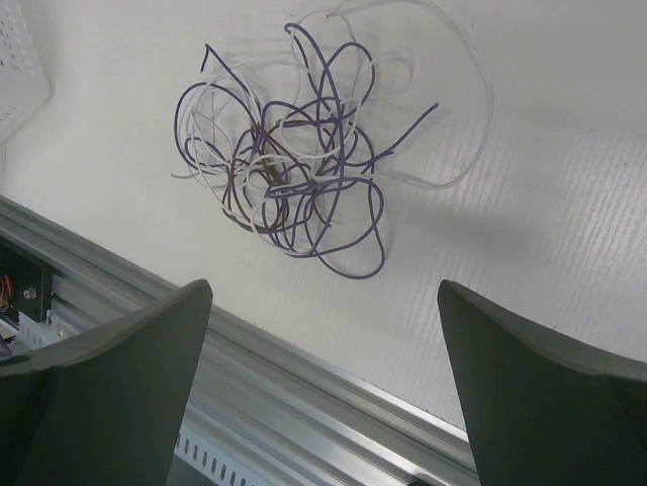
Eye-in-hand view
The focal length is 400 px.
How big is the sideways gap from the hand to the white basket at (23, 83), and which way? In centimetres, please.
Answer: left: 27.0 cm
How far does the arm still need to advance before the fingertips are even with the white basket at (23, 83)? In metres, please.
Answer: 0.256 m
